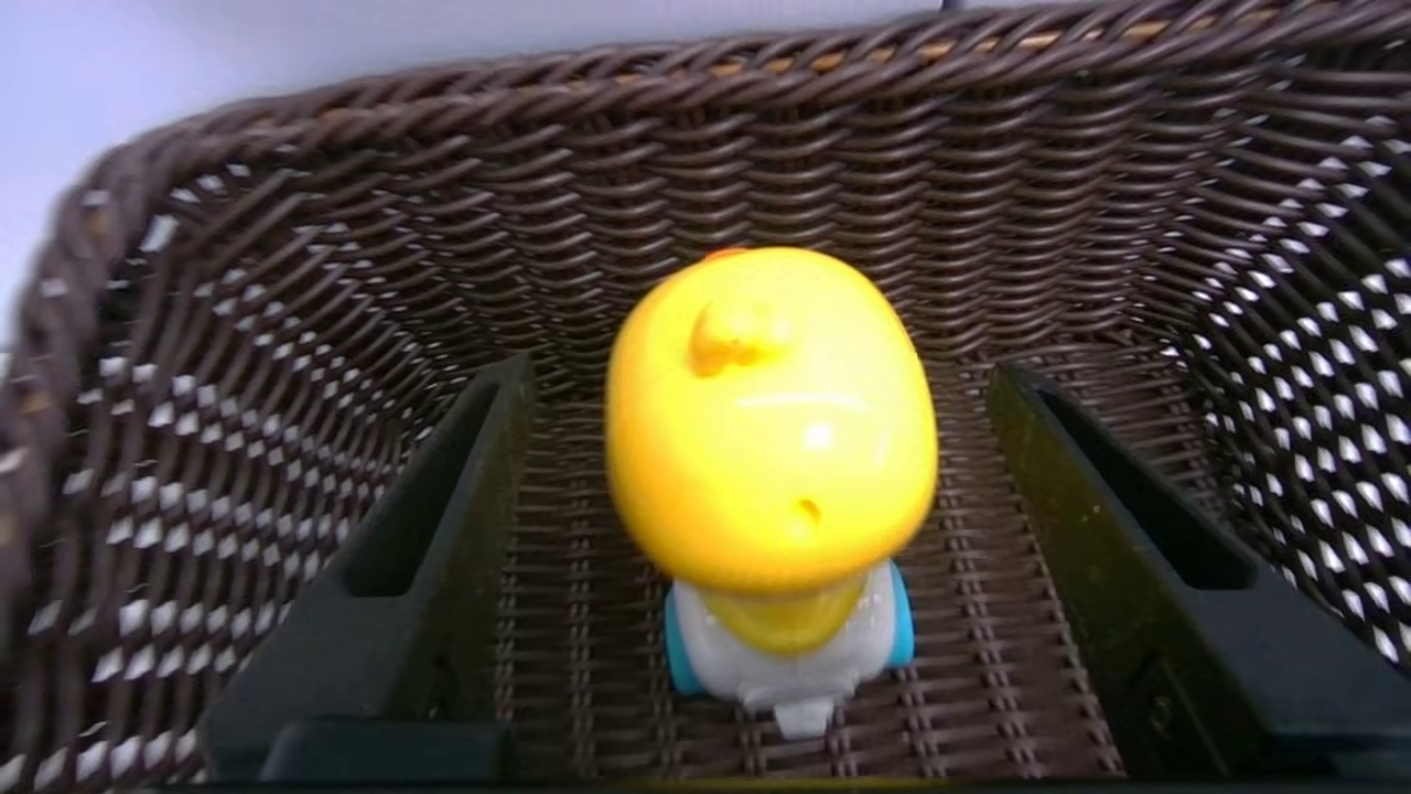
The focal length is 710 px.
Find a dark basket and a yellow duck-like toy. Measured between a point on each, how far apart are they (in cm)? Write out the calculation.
Dark basket: pixel (1099, 174), depth ≈ 16.9 cm
Yellow duck-like toy: pixel (772, 415), depth ≈ 8.9 cm
Gap across the image ≈ 10.3 cm
Depth gap = 16.9 - 8.9 = 8.0 cm
Distance = sqrt(gap across the image^2 + depth gap^2) = sqrt(10.3^2 + 8.0^2) = 13.0 cm
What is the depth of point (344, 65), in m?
0.153
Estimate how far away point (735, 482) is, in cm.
9.0
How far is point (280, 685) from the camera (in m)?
0.065
